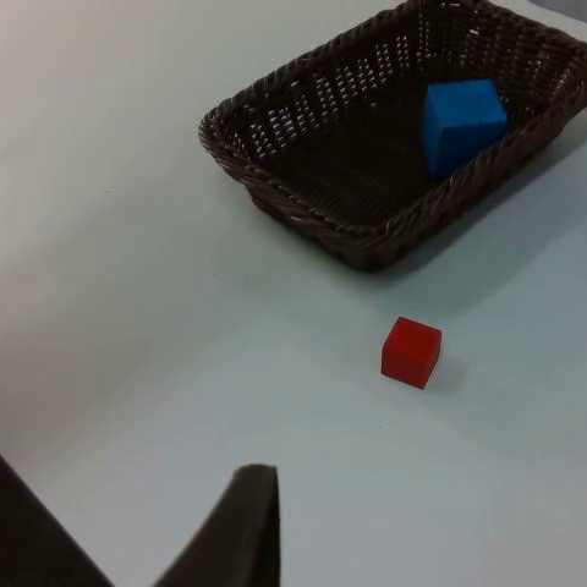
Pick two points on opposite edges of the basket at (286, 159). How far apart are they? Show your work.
True span ≈ 27.9 cm
Edges: (264, 212), (542, 24)
Span in the image = √((542 - 264)² + (212 - 24)²) = 336 px
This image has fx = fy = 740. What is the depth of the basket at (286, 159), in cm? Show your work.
Distance from the camera = focal length · true span / span in the image = 740 · 27.9 / 336 = 61.4 cm
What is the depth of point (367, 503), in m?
0.423
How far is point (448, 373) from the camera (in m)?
0.480
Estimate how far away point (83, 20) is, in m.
0.803
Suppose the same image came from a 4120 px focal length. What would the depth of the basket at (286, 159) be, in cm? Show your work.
Distance from the camera = focal length · true span / span in the image = 4120 · 27.9 / 336 = 342.1 cm
